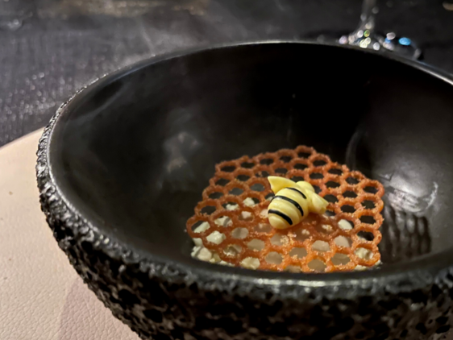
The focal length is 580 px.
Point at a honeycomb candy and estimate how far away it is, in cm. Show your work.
Pixel: (301, 242)
Endpoints: (194, 213), (381, 218)
Span in the image = sqrt((381 - 194)**2 + (218 - 213)**2) = 187 px
Actual span ~ 5.9 cm
Depth = focal length * actual span / span in the image = 580 * 5.9 / 187 = 18.3 cm
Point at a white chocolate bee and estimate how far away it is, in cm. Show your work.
Pixel: (292, 202)
Endpoints: (268, 207), (328, 202)
Span in the image = sqrt((328 - 268)**2 + (207 - 202)**2) = 60 px
Actual span ~ 1.8 cm
Depth = focal length * actual span / span in the image = 580 * 1.8 / 60 = 17.4 cm
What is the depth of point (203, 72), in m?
0.188
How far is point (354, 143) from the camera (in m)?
0.201
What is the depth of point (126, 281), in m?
0.115
